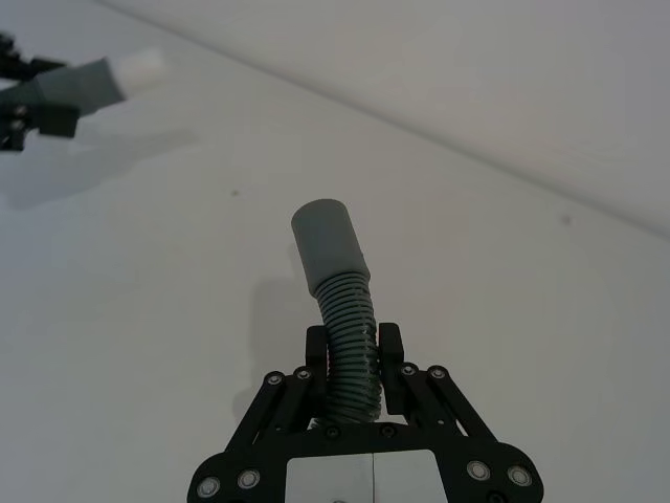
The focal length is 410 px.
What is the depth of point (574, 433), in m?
0.26
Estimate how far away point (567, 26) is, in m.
0.30
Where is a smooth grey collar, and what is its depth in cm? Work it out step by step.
Location: (328, 244)
Edges: (299, 252), (356, 236)
Apparent span = √((356 − 299)² + (252 − 236)²) = 59 px
True span ≈ 2.6 cm
Distance = focal length × true span / apparent span = 410 × 2.6 / 59 = 18.1 cm
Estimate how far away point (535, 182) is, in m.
0.38
